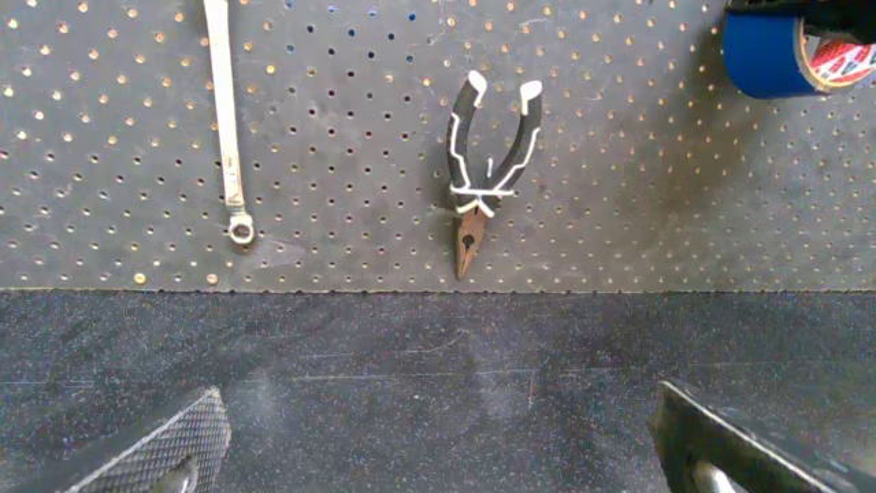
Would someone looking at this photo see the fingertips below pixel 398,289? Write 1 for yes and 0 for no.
1
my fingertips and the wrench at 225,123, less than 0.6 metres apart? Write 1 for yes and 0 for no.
1
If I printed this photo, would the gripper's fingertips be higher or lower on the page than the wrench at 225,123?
lower
